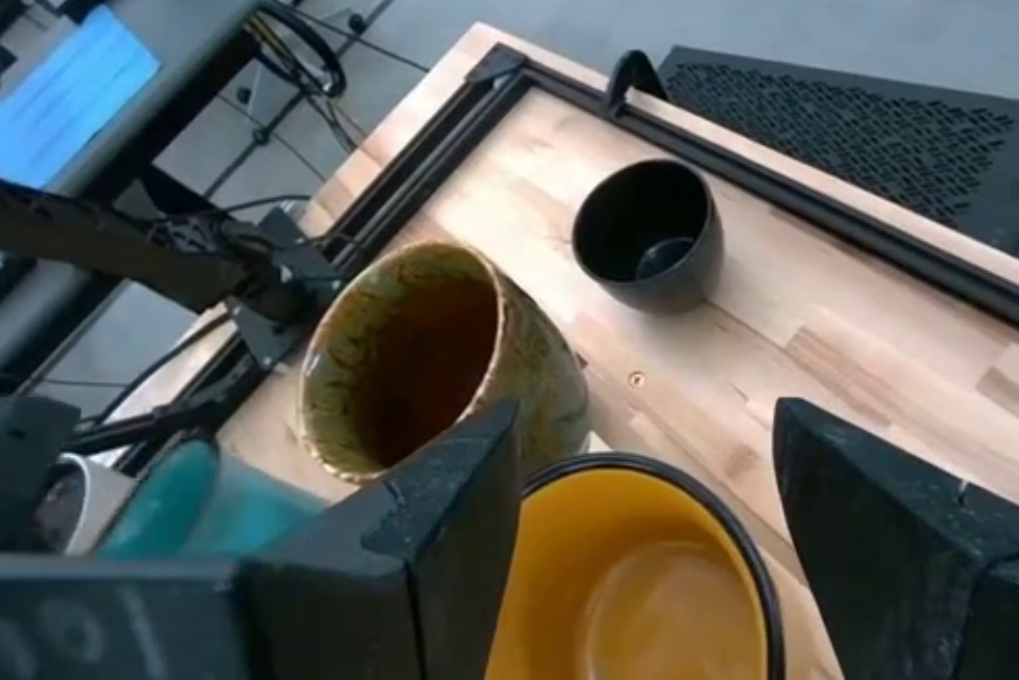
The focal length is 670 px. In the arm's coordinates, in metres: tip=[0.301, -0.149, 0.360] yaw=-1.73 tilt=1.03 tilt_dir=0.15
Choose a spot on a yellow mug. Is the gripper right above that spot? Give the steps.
Yellow mug: pixel (631, 568)
Spot straight below the gripper: (889, 665)
Offset right in the picture ~ -0.074 m
Offset up in the picture ~ 0.019 m
Picture right, in the arm's axes = (cos(yaw), sin(yaw)) = (cos(-1.73), sin(-1.73)) = (-0.159, -0.987)
Picture up, in the arm's axes = (-sin(yaw), cos(yaw)) = (0.987, -0.159)
Move = offset right * picture right + offset up * picture up = -0.074 * (-0.159, -0.987) + 0.019 * (0.987, -0.159) = (0.031, 0.070) m
Target = tip + move = (0.301, -0.149) + (0.031, 0.070) = (0.332, -0.079) m
Length of the move = sqrt(0.031**2 + 0.070**2) = 0.077 m
Lined up (within 0.02 m)? 0.077 >= 0.02, so no
